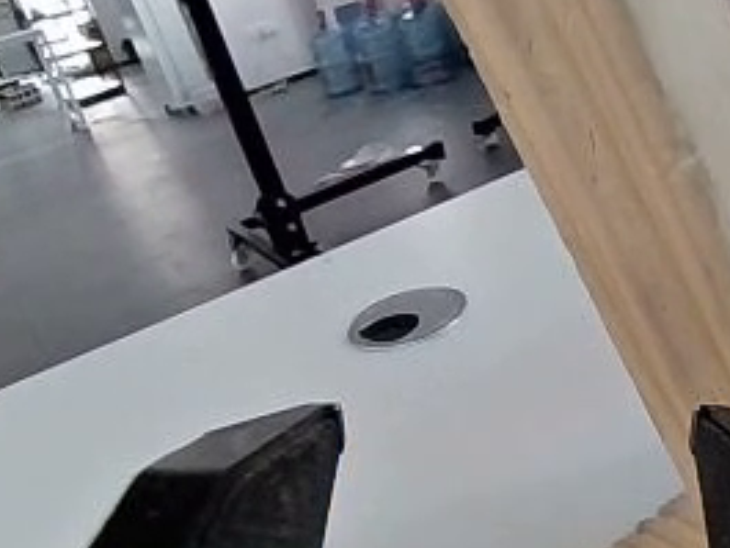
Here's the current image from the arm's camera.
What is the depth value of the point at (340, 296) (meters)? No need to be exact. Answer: 0.43 metres
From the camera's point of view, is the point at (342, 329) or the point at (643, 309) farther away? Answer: the point at (342, 329)
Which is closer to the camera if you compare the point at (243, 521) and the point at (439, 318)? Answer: the point at (243, 521)
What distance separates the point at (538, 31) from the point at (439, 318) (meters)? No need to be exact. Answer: 0.26 metres
